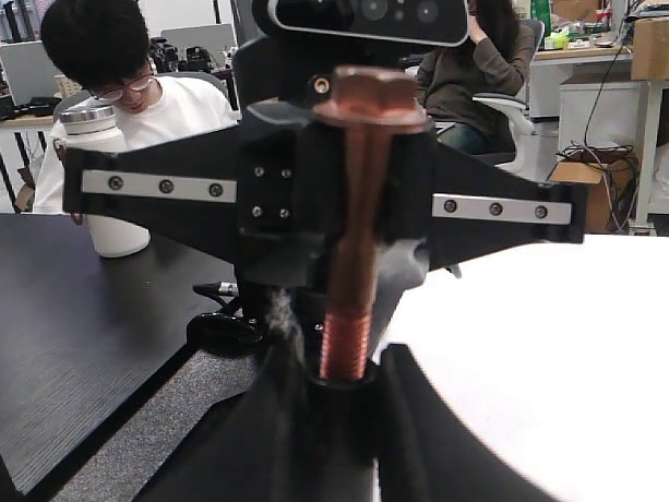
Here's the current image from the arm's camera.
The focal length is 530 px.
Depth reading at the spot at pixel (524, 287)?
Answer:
0.59 m
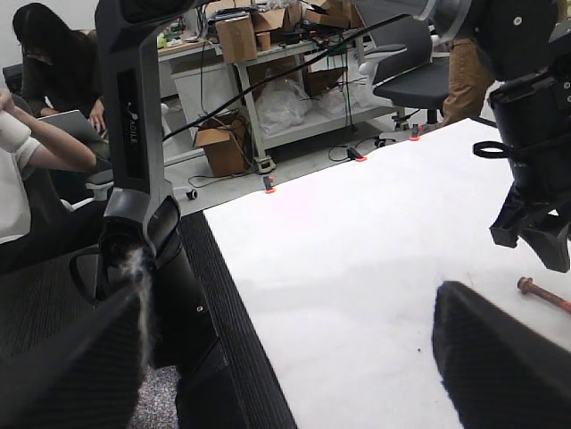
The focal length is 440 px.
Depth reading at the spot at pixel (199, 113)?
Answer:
3.32 m
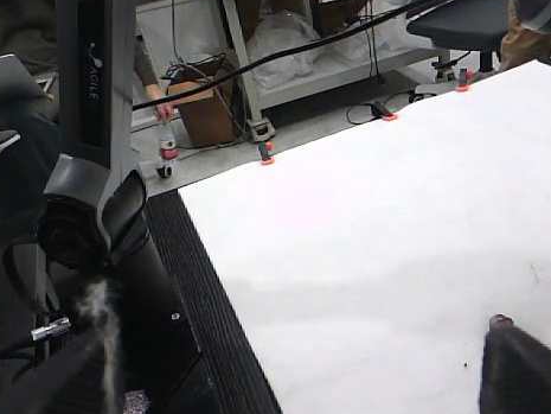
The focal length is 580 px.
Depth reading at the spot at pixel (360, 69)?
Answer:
3.02 m
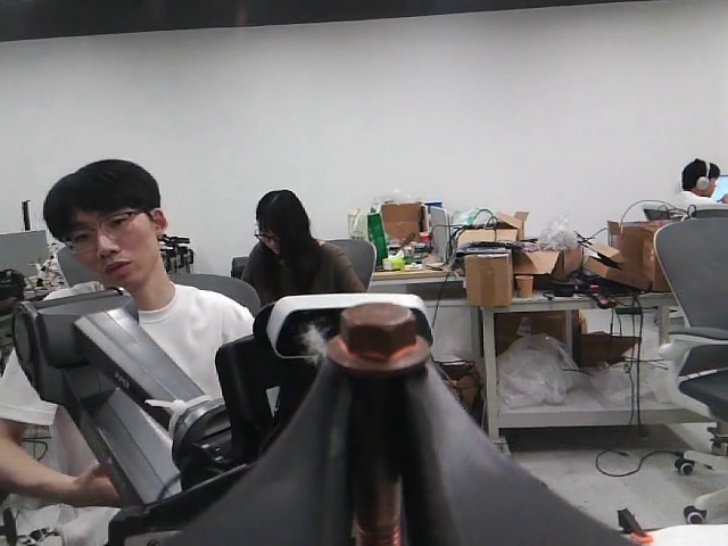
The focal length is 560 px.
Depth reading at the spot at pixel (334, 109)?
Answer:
3.48 m
